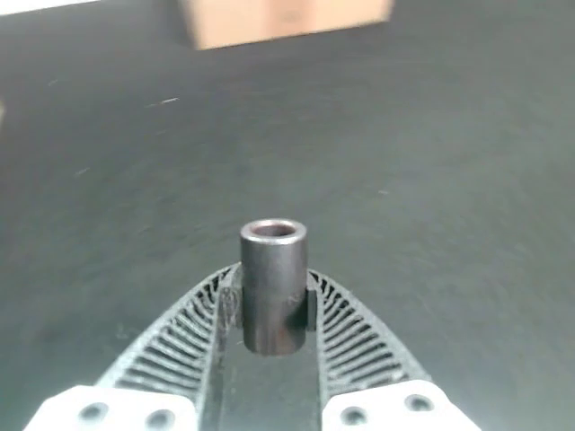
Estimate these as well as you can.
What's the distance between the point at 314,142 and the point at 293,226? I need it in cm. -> roughly 20.4 centimeters
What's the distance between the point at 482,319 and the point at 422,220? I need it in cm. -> roughly 7.4 centimeters
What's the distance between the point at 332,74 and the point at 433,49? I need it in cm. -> roughly 10.8 centimeters
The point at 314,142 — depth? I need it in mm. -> roughly 319 millimeters
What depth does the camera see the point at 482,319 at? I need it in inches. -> roughly 9.6 inches
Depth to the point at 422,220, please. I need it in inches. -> roughly 11.1 inches
